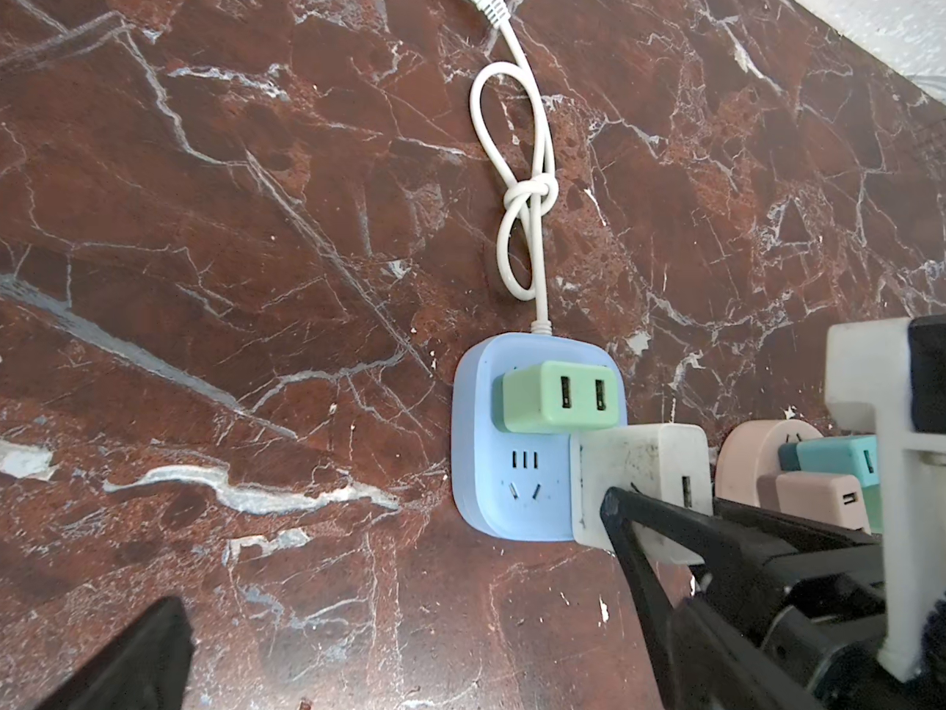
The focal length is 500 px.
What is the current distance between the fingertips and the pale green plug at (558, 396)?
0.142 m
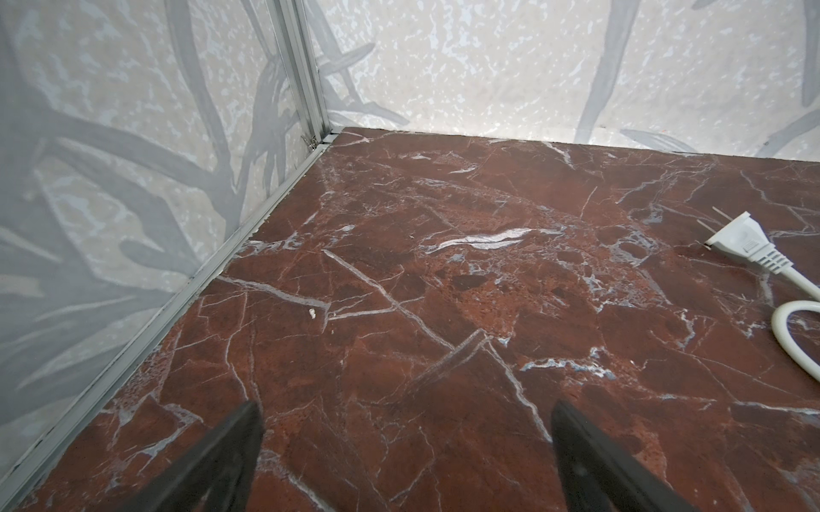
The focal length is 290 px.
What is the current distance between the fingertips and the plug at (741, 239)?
0.293 m
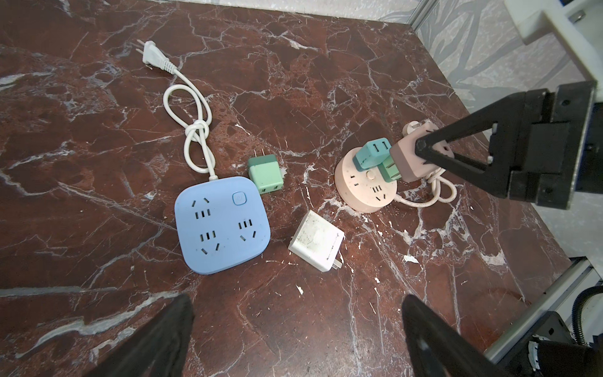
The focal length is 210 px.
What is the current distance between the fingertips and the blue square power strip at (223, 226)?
0.176 m
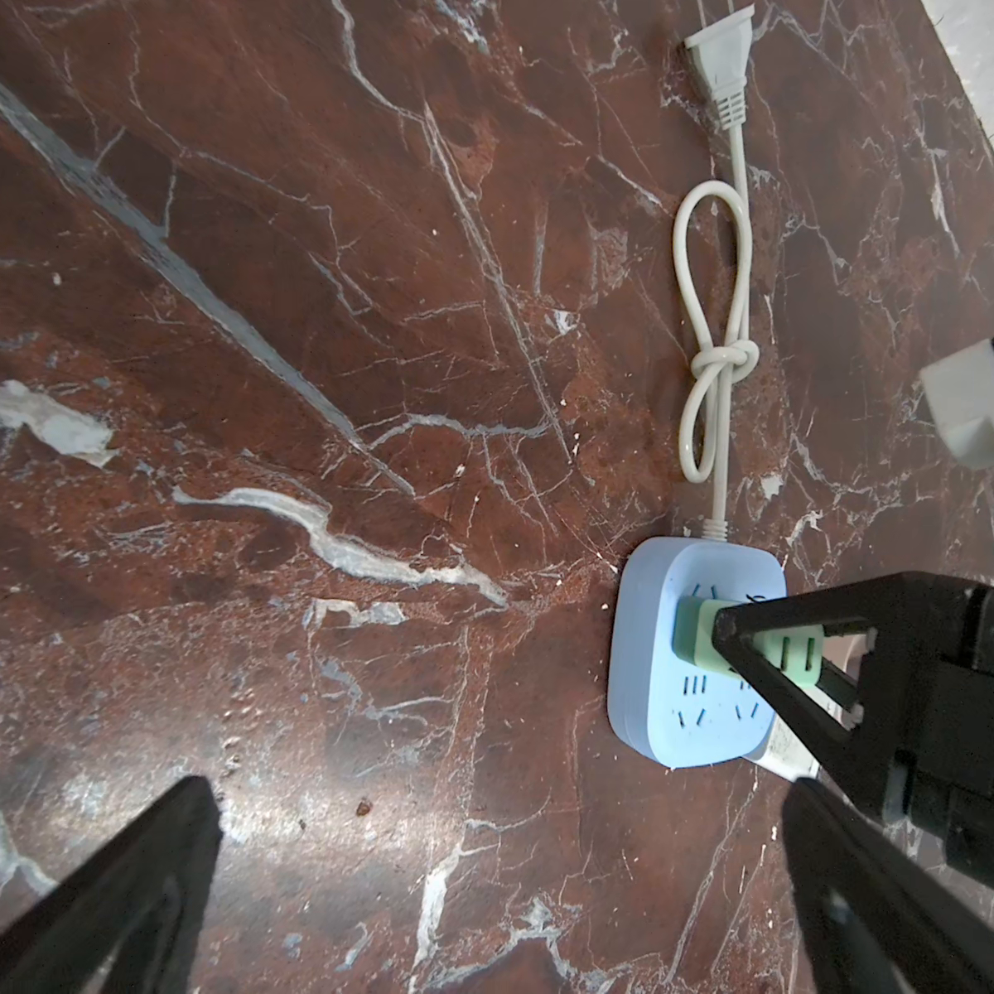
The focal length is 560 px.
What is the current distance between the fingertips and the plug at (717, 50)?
0.332 m
